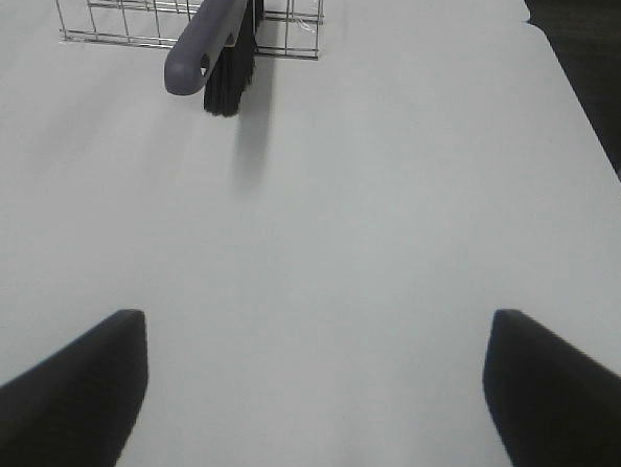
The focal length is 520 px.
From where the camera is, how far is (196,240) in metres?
0.44

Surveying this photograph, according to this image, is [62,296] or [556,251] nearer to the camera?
[62,296]

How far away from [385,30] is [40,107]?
1.347ft

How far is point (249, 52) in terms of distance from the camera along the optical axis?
566 millimetres

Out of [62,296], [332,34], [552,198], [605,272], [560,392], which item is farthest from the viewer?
[332,34]

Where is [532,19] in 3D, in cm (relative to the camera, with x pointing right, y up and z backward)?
(29.9, 28.8, -69.5)

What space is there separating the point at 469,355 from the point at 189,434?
0.668 ft

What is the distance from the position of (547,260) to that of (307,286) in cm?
20.6

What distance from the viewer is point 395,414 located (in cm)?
36.2

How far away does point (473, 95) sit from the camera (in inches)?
22.97

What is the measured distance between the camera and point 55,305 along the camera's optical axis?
0.40 meters

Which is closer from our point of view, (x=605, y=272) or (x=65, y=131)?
(x=605, y=272)

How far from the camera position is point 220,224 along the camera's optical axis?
45.3 cm

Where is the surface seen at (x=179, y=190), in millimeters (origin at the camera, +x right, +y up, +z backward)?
(-119, 39, -475)

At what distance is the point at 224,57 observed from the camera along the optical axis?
0.52 metres

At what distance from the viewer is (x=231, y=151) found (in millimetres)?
509

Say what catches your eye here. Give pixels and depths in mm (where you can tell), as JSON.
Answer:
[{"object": "wire rack", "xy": [140, 8]}, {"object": "brush", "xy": [215, 40], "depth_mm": 401}]

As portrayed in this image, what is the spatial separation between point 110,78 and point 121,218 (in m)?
0.20
